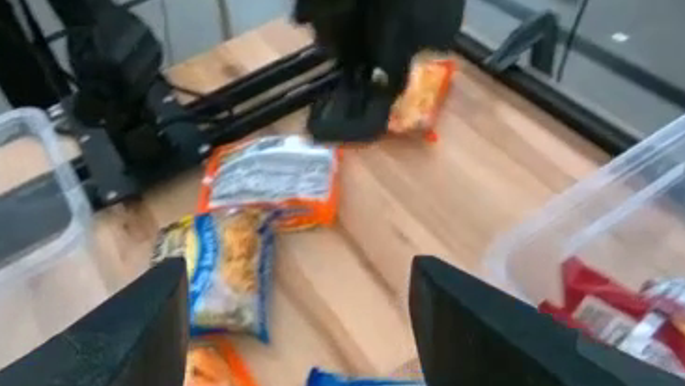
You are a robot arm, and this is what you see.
(1) Does the camera see the spot at pixel (x=514, y=325) from a shorter distance than the spot at pixel (x=665, y=53)? (Y/N)
Solution: Y.
(2) Depth order question: does the spot at pixel (x=103, y=17) come after the spot at pixel (x=488, y=267) going away from the camera? (Y/N)
Solution: Y.
(3) What's the camera's distance to the spot at pixel (x=174, y=332)?
Solution: 8.7 cm.
(4) camera to the spot at pixel (x=168, y=232) distance pls
Solution: 51.8 cm.
(5) Now find how far the spot at pixel (x=514, y=325) is from the spot at pixel (x=174, y=332).
Solution: 4.7 cm.
